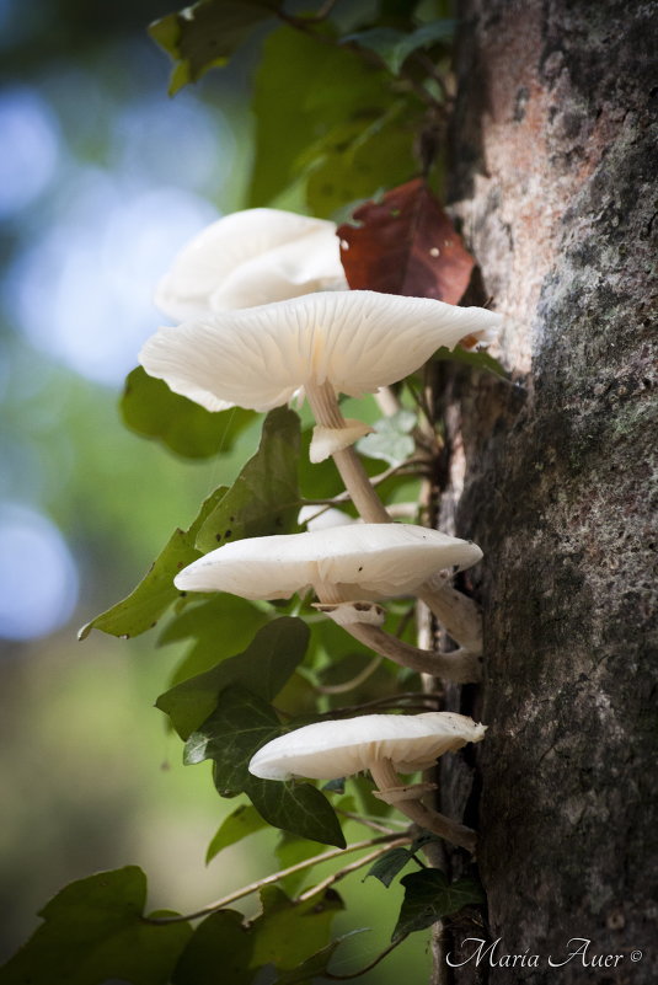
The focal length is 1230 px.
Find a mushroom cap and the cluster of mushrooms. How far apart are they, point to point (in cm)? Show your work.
Mushroom cap: at (306, 347), depth: about 25.8 cm
Cluster of mushrooms: at (317, 357), depth: about 26.5 cm
Difference across the image: about 0.3 cm
Depth difference = 26.5 - 25.8 = 0.7 cm
Straight-line distance = sqrt(difference across the image^2 + depth difference^2) = sqrt(0.3^2 + 0.7^2) = 0.8 cm
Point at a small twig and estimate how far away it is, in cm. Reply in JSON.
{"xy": [269, 879], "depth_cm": 30.4}
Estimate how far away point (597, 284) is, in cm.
27.1
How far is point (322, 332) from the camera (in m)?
0.253
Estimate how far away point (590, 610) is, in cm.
24.9
